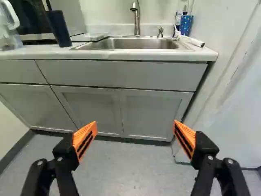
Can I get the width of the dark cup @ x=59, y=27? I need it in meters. 0.076m
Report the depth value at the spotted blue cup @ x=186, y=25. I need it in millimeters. 714mm
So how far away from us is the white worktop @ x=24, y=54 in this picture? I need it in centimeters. 51.1cm
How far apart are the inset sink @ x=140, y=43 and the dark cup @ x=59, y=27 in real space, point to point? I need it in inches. 22.7in
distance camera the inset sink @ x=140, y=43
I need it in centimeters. 83.9cm
